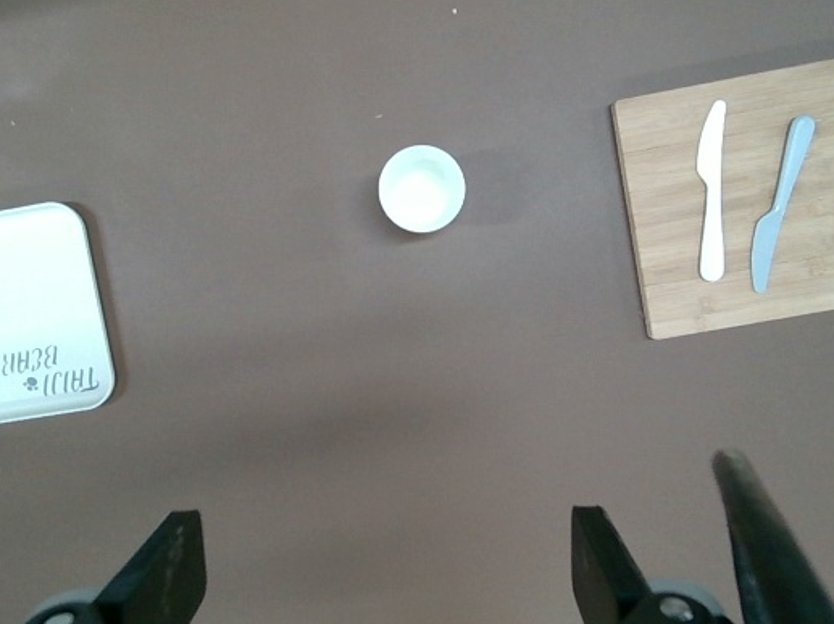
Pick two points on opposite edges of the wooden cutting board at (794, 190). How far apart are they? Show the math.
Physical span ~ 23.7 cm
Edges: (774, 71), (815, 311)
Span in pixels = sqrt((815 - 774)**2 + (311 - 71)**2) = 243 px
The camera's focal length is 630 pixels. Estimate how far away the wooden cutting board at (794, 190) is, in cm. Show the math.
Distance from the camera = focal length * physical span / span in pixels = 630 * 23.7 / 243 = 61.4 cm
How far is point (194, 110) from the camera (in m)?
0.636
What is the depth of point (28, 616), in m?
0.686
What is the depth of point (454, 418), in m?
0.647
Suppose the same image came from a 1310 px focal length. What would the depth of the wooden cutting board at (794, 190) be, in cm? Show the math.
Distance from the camera = focal length * physical span / span in pixels = 1310 * 23.7 / 243 = 127.8 cm
